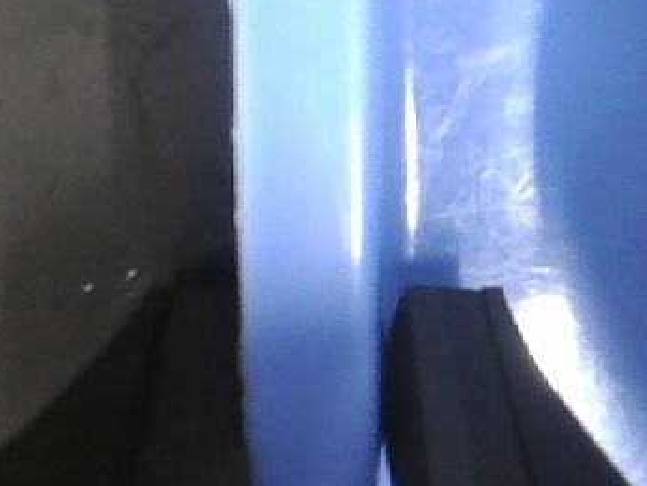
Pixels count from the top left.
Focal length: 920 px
Question: Check if point column 520, row 40 is closer to camera than point column 261, row 149.
(A) No
(B) Yes
Answer: A

Question: Range to point column 139, row 243?
(A) 0.42m
(B) 0.23m
(C) 0.12m
Answer: C

Question: How far into the scene is point column 302, row 353, counting from the camera?
(A) 0.09m
(B) 0.06m
Answer: A

